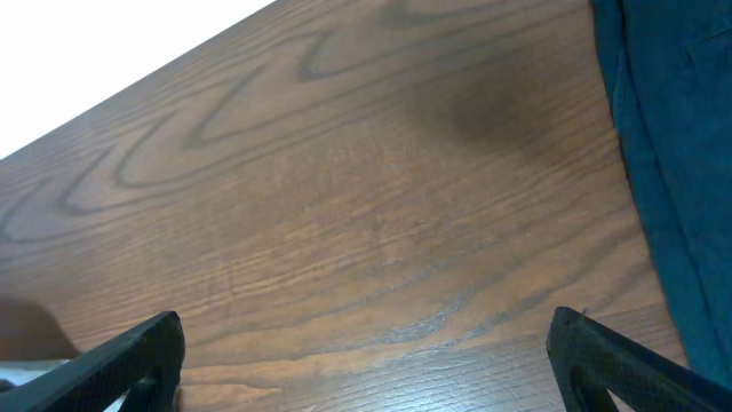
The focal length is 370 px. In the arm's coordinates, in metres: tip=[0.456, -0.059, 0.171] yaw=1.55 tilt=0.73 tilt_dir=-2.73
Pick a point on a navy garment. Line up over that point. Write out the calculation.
Navy garment: at (665, 38)
Where the gripper would land: (453, 307)
Gap right in the picture: about 0.142 m
Gap up in the picture: about 0.167 m
Picture right, in the arm's axes = (cos(yaw), sin(yaw)) = (cos(1.55), sin(1.55)) = (0.021, 1.000)
Picture up, in the arm's axes = (-sin(yaw), cos(yaw)) = (-1.000, 0.021)
Move = gap right * picture right + gap up * picture up = 0.142 * (0.021, 1.000) + 0.167 * (-1.000, 0.021) = (-0.164, 0.146) m
Goal = tip + move = (0.456, -0.059) + (-0.164, 0.146) = (0.292, 0.087) m
Distance to move = sqrt((-0.164)^2 + 0.146^2) = 0.220 m
Already lined up (within 0.02 m)? 0.220 >= 0.02, so no
